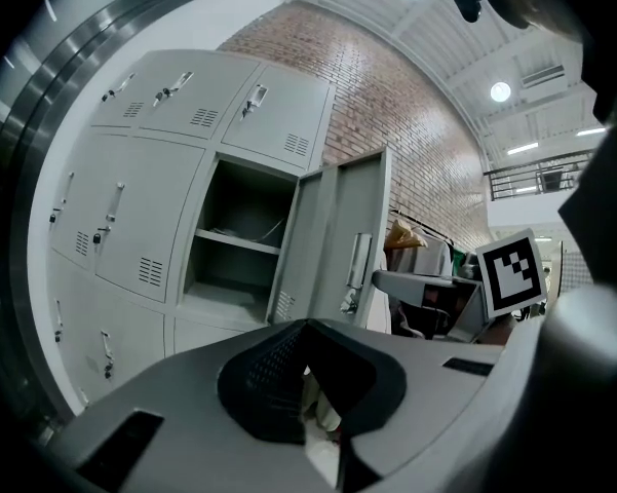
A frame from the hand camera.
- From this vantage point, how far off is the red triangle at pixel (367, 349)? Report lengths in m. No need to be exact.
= Not in the image.
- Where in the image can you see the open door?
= (335, 237)
